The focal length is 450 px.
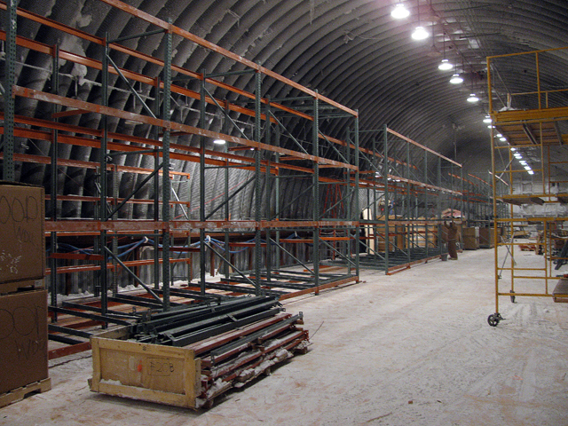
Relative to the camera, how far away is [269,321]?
5961 mm

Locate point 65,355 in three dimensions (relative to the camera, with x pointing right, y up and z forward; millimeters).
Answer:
(-2842, -1850, 5863)

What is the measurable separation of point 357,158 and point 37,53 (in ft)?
27.5

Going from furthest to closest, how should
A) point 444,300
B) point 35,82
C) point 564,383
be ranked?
point 444,300 → point 35,82 → point 564,383

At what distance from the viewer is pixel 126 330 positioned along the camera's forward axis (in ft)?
16.3

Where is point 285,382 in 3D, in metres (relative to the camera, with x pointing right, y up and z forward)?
(0.01, -1.86, 4.95)

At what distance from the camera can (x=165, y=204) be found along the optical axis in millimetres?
6914

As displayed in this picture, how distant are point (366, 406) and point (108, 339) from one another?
264 centimetres

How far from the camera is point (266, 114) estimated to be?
415 inches

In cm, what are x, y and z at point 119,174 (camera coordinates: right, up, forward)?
(-409, 96, 1123)

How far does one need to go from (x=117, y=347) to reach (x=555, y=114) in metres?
7.10

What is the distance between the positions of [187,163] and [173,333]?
8356mm

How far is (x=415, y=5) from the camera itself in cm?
1443

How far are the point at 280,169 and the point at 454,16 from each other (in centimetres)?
796

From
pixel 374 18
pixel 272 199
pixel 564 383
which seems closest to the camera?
pixel 564 383

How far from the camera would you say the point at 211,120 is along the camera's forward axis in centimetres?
1268

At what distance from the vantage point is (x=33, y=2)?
7.85m

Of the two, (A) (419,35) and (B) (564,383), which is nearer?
(B) (564,383)

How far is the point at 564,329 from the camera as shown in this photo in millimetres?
7168

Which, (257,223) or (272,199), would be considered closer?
(257,223)

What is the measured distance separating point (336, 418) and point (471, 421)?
3.87 ft

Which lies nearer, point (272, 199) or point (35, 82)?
point (35, 82)

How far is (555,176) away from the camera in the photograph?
38375mm
